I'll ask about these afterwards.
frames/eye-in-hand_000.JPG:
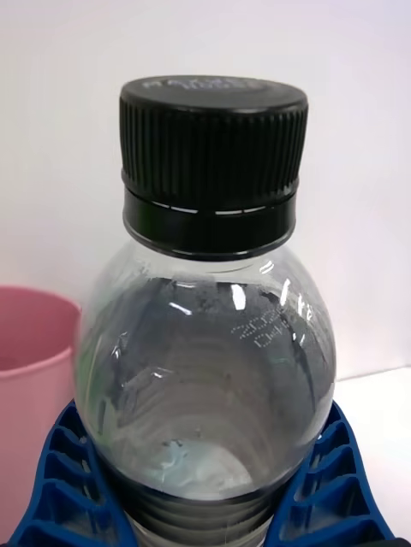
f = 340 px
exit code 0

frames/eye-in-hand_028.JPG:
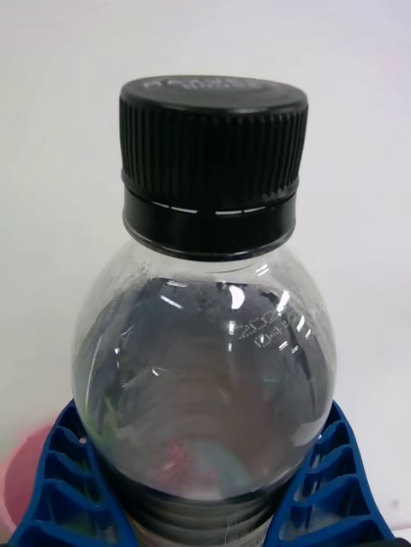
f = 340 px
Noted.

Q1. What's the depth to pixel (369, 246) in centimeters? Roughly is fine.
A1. Approx. 41 centimetres

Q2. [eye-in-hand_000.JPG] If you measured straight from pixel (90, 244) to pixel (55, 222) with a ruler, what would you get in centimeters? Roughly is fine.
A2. Approx. 4 centimetres

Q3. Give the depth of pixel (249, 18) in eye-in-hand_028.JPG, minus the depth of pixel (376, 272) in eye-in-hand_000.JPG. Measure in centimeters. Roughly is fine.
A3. -33 centimetres

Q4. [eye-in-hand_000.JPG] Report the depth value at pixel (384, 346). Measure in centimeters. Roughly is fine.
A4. Approx. 76 centimetres

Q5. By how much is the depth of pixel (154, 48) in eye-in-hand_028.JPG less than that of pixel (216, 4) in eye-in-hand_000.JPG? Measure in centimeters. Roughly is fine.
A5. 5 centimetres

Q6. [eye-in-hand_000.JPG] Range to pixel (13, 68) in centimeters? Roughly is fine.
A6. Approx. 30 centimetres

